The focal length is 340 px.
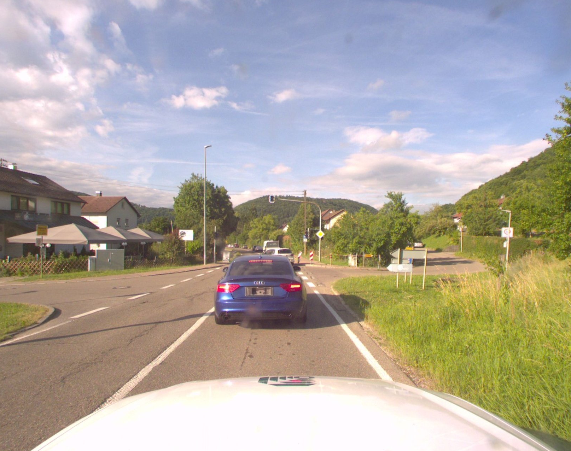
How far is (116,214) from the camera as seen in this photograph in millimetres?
52520

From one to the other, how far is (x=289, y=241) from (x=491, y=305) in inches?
2540

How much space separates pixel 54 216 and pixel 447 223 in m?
65.9

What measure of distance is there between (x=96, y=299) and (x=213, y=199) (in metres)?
60.7

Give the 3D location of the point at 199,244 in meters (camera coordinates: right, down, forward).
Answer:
(-10.30, 2.35, 41.02)

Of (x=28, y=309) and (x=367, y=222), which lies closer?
(x=28, y=309)

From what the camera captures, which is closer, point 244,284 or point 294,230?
point 244,284

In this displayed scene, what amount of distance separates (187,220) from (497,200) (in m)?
55.7

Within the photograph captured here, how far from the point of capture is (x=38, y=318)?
775 centimetres

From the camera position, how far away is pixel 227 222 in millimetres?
73318

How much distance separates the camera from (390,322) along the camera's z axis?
21.2 feet

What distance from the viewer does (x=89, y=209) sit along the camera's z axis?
5051cm

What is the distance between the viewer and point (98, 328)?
6692 millimetres

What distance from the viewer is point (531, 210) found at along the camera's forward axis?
13088 millimetres

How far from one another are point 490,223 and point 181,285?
4500 centimetres

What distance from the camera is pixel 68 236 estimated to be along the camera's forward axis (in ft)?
83.7

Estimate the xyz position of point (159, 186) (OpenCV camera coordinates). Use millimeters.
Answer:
(-16920, -5111, 46377)

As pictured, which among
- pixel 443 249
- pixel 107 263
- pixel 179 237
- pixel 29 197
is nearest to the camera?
pixel 107 263

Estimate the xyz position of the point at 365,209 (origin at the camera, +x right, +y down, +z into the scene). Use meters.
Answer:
(7.04, -1.35, 30.47)

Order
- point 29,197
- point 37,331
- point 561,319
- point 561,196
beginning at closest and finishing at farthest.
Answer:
point 561,319 → point 37,331 → point 561,196 → point 29,197

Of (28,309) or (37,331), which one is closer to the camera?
(37,331)

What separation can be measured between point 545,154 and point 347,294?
8.98 m

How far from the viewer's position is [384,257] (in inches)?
1154
